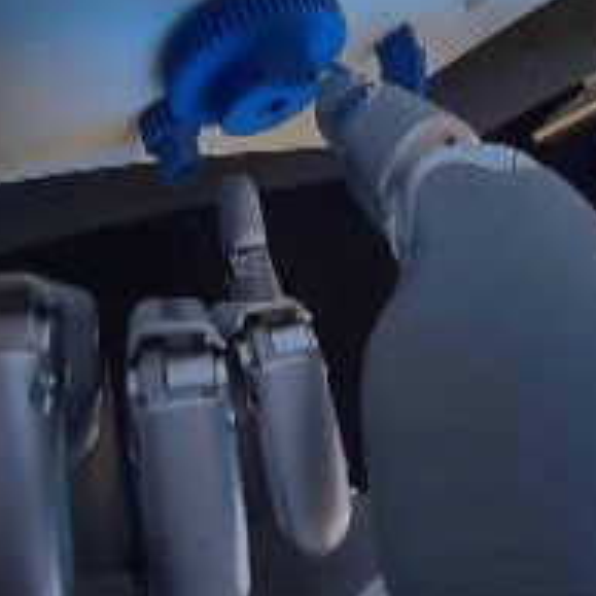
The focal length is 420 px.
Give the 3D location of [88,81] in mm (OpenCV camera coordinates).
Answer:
(-64, -50, 111)

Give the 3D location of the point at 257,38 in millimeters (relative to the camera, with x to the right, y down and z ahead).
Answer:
(-13, -58, 109)

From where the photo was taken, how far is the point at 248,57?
0.374 ft

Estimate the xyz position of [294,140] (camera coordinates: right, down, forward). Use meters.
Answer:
(-0.003, -0.077, 0.249)

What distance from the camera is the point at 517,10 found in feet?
0.592

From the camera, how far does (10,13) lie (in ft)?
0.239

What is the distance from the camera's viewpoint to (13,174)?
138mm

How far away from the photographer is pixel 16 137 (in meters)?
0.118

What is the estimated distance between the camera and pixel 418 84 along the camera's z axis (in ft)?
0.539

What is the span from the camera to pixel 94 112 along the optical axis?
128mm

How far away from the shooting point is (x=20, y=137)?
119 millimetres

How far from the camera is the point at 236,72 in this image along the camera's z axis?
0.117m
